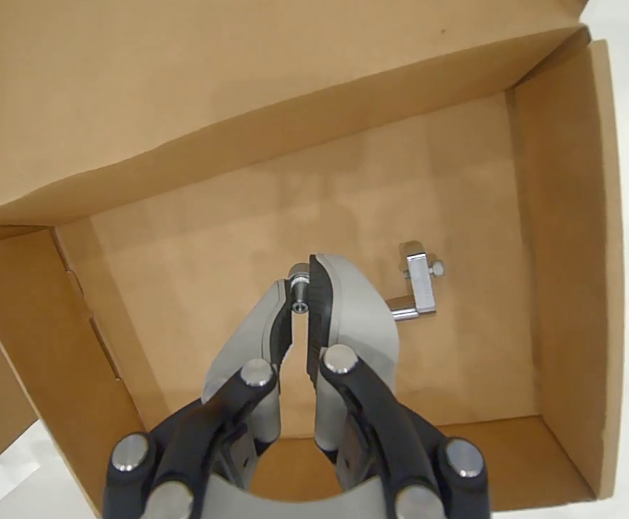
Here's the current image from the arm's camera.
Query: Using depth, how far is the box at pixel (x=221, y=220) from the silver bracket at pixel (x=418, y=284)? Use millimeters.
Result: 124
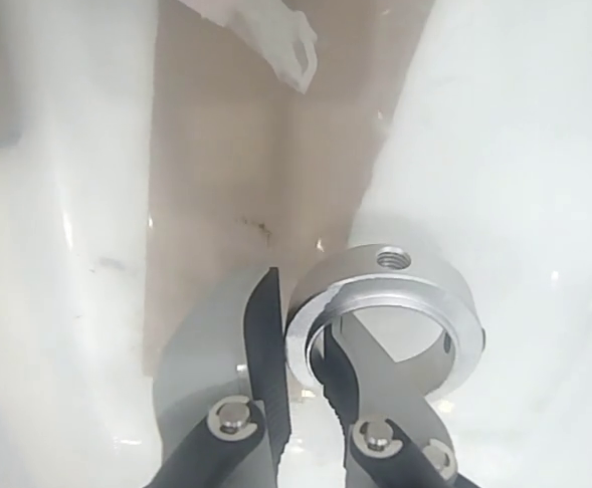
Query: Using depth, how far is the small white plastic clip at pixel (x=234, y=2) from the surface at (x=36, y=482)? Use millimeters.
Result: 209
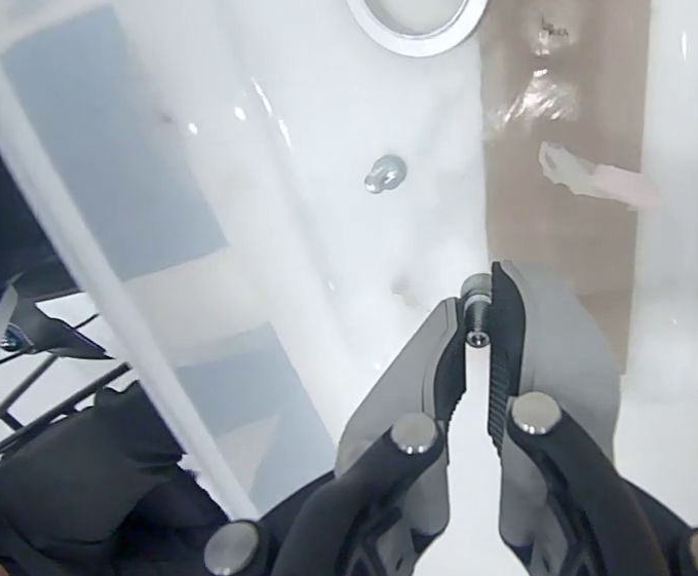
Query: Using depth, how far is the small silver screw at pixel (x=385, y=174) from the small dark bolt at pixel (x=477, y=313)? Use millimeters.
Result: 95
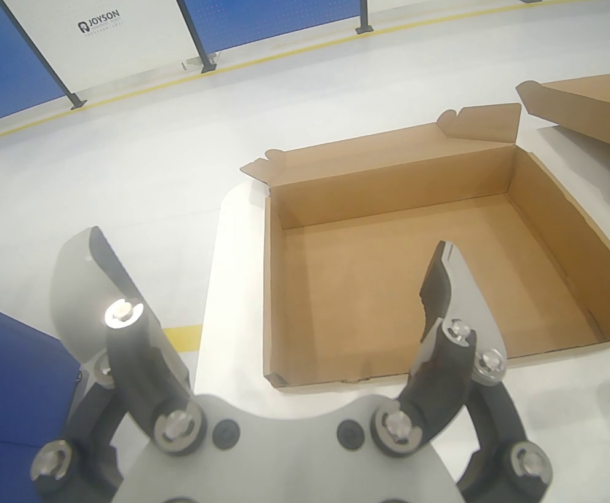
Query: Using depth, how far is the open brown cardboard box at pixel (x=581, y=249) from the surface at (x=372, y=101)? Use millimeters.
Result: 1884
